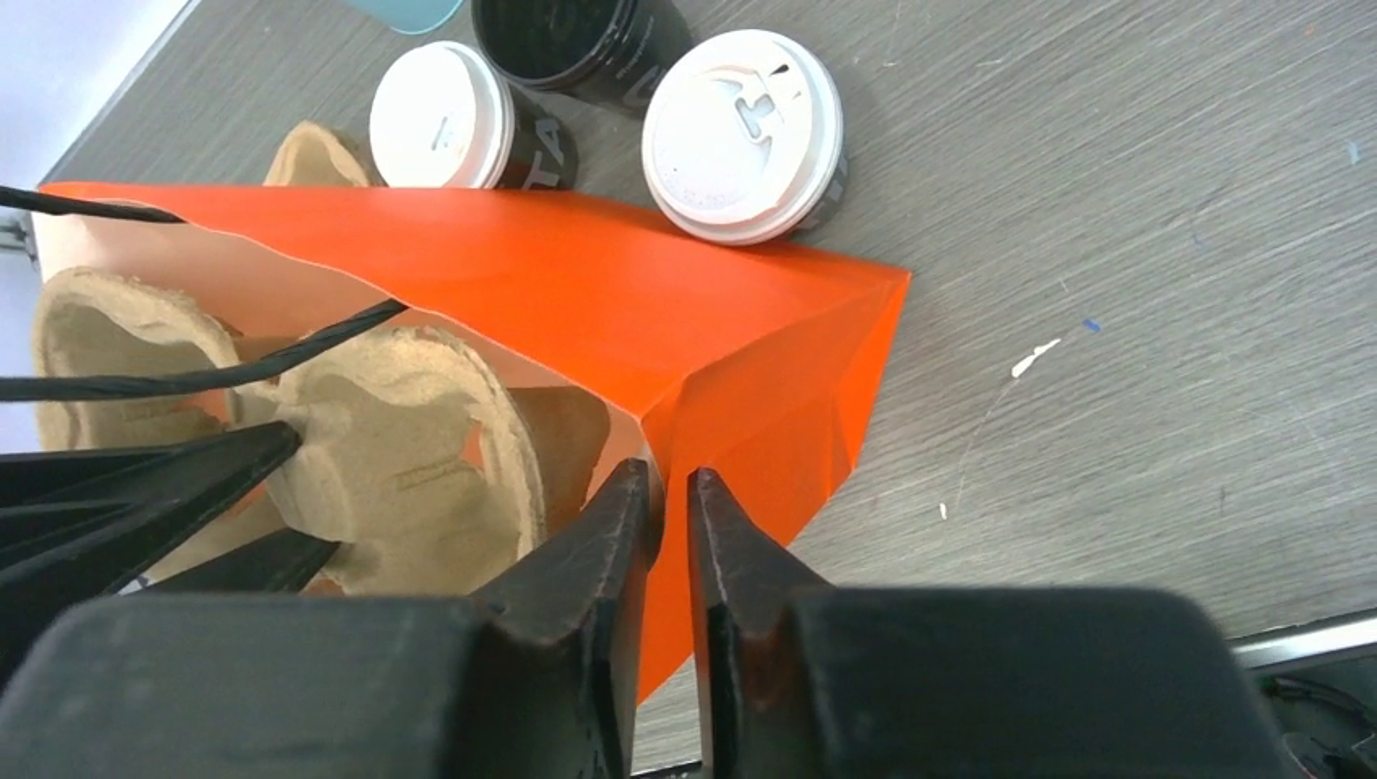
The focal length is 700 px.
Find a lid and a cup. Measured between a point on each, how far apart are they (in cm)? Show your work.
Lid: pixel (442, 101), depth ~ 35.9 cm
Cup: pixel (742, 154), depth ~ 29.4 cm
Difference in the image plane ~ 15.7 cm
Depth difference = 35.9 - 29.4 = 6.5 cm
Distance = sqrt(difference in the image plane**2 + depth difference**2) = sqrt(15.7**2 + 6.5**2) = 17.0 cm
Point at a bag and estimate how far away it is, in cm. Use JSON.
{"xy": [725, 340], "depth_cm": 18.4}
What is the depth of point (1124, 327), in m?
0.325
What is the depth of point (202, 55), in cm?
60.3
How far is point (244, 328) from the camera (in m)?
0.202
